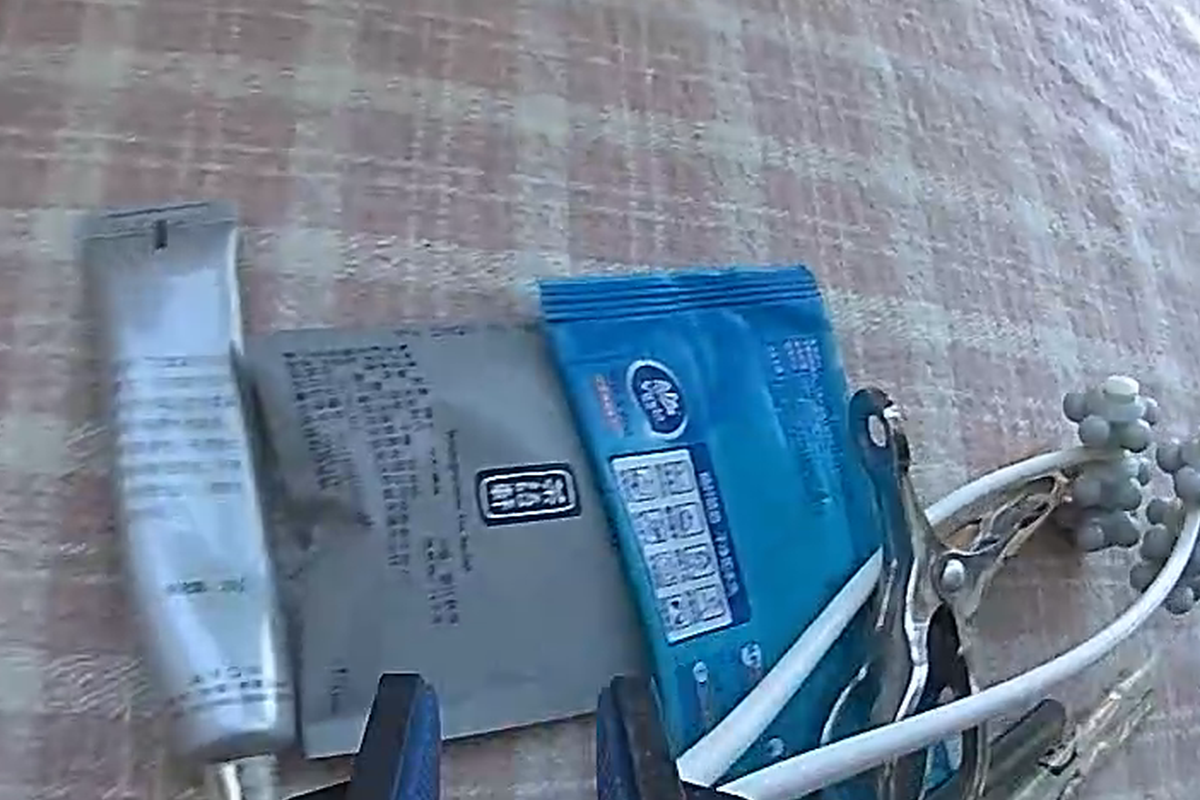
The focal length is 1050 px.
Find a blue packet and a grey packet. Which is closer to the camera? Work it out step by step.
Blue packet: at (708, 387), depth ~ 20.2 cm
Grey packet: at (441, 541), depth ~ 17.2 cm
Depths: 17.2 < 20.2
Closer: grey packet
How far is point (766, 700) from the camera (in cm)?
17.3
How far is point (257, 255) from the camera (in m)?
0.186
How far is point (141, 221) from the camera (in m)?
0.177
